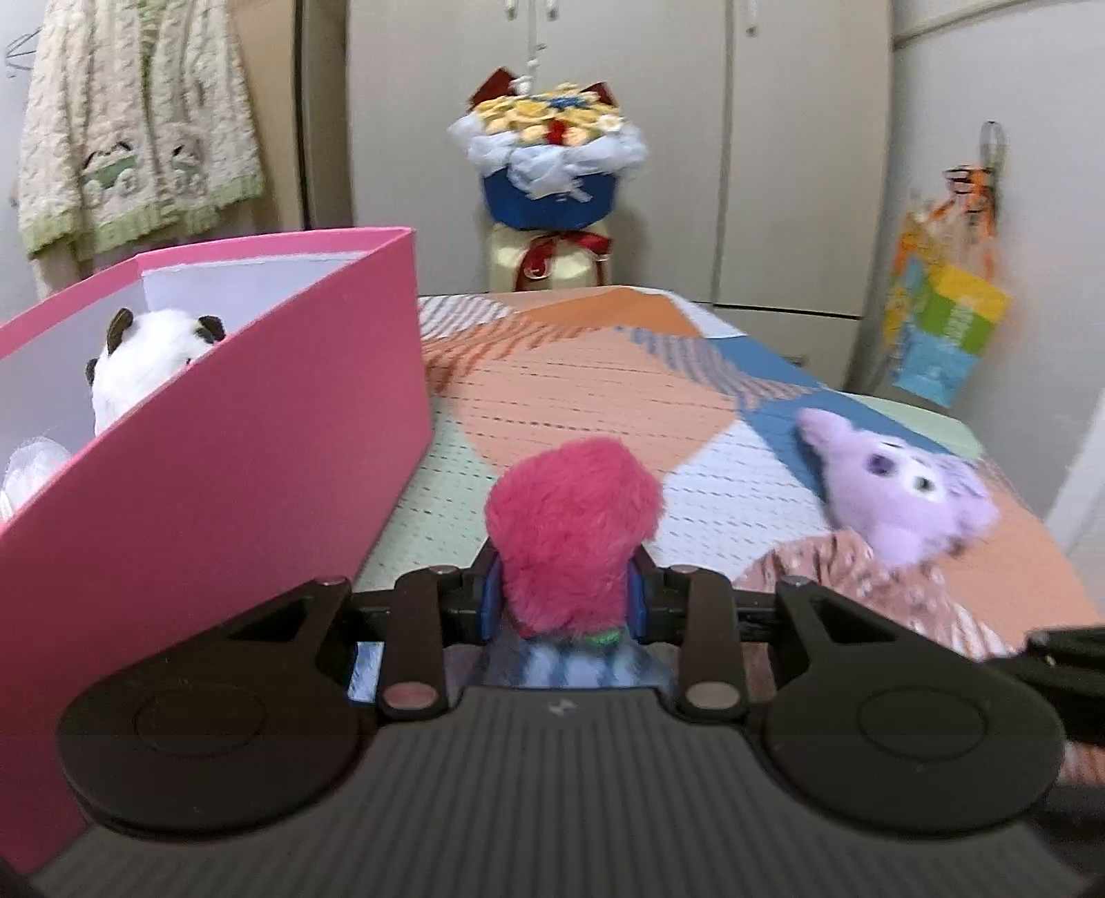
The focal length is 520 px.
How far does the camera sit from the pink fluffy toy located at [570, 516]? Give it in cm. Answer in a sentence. The distance between the lens and the pink fluffy toy located at [570, 516] is 12.8 centimetres.
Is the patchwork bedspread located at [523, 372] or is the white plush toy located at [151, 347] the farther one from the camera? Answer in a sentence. Of the patchwork bedspread located at [523, 372] and the white plush toy located at [151, 347], the more distant from the viewpoint is the patchwork bedspread.
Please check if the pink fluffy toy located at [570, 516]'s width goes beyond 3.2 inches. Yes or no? no
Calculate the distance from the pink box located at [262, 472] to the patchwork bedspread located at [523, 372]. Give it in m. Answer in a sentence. A string stretched from the pink box located at [262, 472] to the patchwork bedspread located at [523, 372] would measure 0.181 metres.
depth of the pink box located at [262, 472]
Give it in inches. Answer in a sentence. The pink box located at [262, 472] lies at roughly 4.7 inches from the camera.
